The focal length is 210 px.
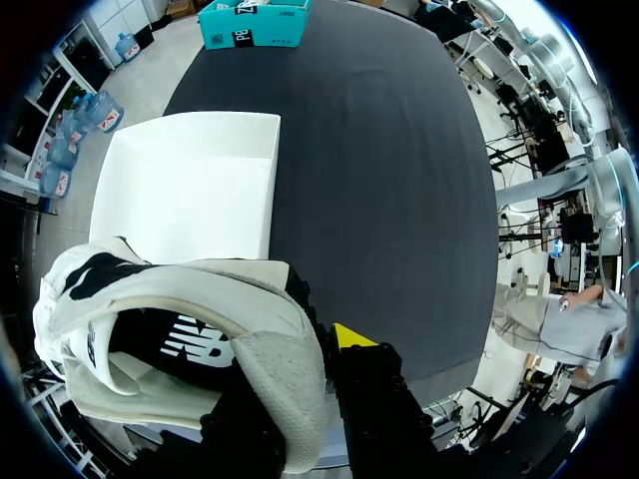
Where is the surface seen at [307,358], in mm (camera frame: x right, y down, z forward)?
(-4, 42, 70)

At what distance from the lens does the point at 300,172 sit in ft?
1.277

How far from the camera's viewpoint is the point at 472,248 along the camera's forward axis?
1.520 ft

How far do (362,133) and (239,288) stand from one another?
453 mm

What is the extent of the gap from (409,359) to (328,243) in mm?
342

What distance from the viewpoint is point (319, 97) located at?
40.6cm

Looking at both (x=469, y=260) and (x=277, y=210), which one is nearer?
(x=277, y=210)

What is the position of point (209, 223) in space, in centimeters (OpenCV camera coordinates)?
(-12.7, -2.5, 22.3)

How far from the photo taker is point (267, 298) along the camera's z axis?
79mm

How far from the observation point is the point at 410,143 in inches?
17.36

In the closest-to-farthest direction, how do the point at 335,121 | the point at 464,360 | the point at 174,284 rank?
the point at 174,284, the point at 335,121, the point at 464,360

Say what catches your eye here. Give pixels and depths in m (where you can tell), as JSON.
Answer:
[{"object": "box", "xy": [190, 190], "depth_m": 0.219}, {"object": "sneaker", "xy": [180, 339]}]

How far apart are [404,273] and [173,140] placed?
1.584 ft

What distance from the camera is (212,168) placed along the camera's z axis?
0.739 feet

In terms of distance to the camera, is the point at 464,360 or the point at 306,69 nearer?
the point at 306,69

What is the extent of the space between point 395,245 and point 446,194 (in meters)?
0.214

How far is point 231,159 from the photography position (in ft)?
0.755

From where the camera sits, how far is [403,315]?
0.416 m
